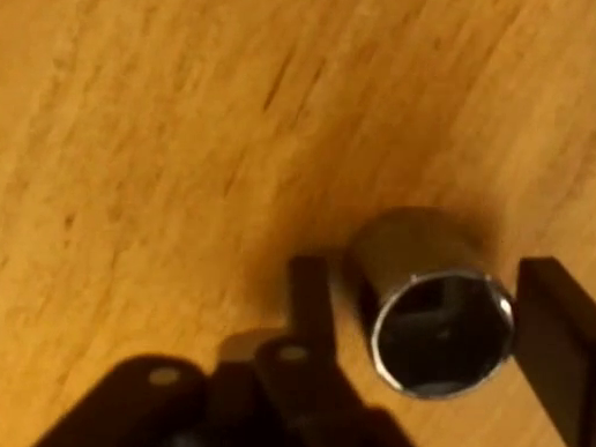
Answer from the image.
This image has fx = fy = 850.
Looking at this photo, what's the depth of the surface at (134, 29)? Tell me briefly.
About 14.6cm from the camera.
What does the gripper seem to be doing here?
It seems to be picking up or setting down a small metal cylinder.
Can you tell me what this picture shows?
A shiny, open-ended metal cylinder sits on a warm brown wooden surface between the dark fingers of a gripper.
Range to the surface at (158, 107)? Tell me briefly.
15.1cm.
Say the depth of the surface at (22, 410). Tell me briefly.
It's about 17.1cm away.
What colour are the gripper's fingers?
Black or very dark.
